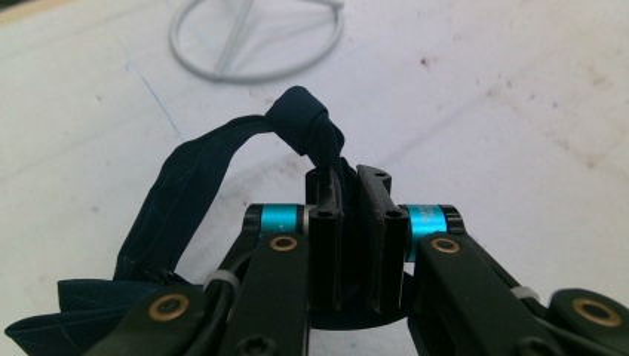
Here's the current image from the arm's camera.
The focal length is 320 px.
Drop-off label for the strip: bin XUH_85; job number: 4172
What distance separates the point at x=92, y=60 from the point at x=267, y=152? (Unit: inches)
6.6 inches
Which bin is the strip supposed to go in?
The strip should go in bin XUH_85.
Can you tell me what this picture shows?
A black robotic gripper with shiny blue parts is holding a dark navy strip of cloth above a pale, marked surface, with a whitish ring-shaped object in the background.
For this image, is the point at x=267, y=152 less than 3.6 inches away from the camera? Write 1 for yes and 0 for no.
0
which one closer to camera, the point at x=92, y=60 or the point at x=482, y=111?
The point at x=482, y=111
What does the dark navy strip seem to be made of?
It seems to be made of woven fabric.
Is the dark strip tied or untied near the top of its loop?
It looks knotted.
